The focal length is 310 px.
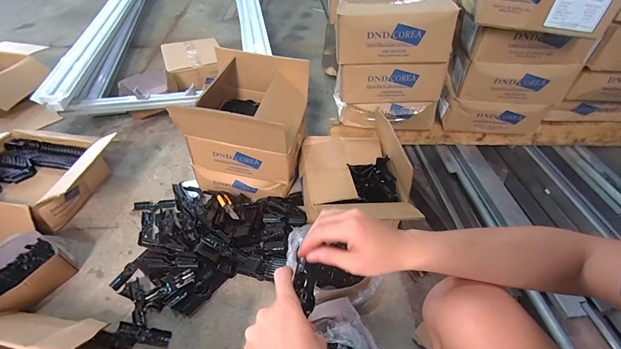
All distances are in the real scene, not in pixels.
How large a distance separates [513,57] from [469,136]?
0.313 meters

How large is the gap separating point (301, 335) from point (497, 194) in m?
0.954

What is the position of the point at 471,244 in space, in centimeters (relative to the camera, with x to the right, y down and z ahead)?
(20.5, 9.0, 39.6)

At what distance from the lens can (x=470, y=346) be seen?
378 millimetres

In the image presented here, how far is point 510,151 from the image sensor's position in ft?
3.853

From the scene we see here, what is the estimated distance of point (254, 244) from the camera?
88.1cm

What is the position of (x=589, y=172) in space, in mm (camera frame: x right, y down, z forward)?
(983, -6, 1094)

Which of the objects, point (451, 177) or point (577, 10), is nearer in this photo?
point (577, 10)

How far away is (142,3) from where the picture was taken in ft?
6.663

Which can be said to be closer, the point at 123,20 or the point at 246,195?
the point at 246,195

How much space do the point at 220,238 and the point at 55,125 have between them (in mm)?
997

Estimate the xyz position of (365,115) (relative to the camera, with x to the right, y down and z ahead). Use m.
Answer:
(0.187, -0.199, 1.049)

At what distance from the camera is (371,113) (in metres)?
1.029

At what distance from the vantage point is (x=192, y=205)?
3.310 feet

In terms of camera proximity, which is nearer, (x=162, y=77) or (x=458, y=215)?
(x=458, y=215)

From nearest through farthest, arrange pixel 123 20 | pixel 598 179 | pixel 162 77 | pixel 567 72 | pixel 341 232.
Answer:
pixel 341 232 → pixel 567 72 → pixel 598 179 → pixel 162 77 → pixel 123 20

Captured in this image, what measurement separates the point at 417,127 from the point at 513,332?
2.594ft

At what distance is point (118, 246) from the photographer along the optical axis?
920 mm

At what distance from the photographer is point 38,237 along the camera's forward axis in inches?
33.74

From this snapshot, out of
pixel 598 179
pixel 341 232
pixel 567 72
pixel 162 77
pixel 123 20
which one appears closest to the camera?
pixel 341 232

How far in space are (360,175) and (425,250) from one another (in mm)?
586

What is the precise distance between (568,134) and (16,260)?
180.8 cm

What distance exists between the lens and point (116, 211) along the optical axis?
100.4 centimetres
